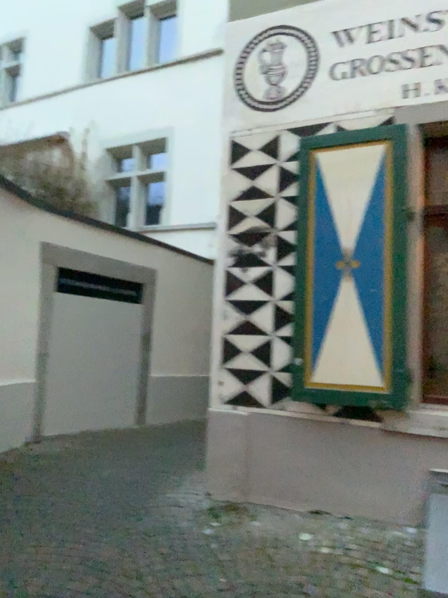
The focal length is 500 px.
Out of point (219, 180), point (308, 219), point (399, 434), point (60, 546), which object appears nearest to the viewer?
point (60, 546)

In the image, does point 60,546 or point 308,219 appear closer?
point 60,546

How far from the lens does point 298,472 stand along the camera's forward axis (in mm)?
3547

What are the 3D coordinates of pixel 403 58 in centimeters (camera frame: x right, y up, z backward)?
(127, 164, -351)

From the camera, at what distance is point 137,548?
9.27ft

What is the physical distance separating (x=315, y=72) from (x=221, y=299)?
187 centimetres

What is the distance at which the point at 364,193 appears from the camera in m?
3.47

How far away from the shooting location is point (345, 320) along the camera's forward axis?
11.3 ft

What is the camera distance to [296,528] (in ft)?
10.4

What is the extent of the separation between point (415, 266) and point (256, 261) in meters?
1.16

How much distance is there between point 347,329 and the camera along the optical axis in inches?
135

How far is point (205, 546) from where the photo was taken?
2.94m

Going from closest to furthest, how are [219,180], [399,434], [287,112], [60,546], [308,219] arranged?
[60,546]
[399,434]
[308,219]
[287,112]
[219,180]

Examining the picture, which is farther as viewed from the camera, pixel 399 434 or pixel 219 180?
pixel 219 180

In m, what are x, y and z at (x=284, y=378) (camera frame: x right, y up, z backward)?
(0.45, -0.63, -3.66)

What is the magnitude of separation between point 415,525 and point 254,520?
101 centimetres

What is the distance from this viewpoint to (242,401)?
3.81 metres

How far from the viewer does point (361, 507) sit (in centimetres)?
331

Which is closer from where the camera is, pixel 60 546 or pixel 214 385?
pixel 60 546

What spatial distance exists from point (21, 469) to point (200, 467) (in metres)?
1.50

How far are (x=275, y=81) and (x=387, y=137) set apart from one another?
1061 mm

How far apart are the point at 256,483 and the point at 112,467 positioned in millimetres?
1362

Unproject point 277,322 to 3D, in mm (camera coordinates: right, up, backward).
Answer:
(409, -224, -3746)
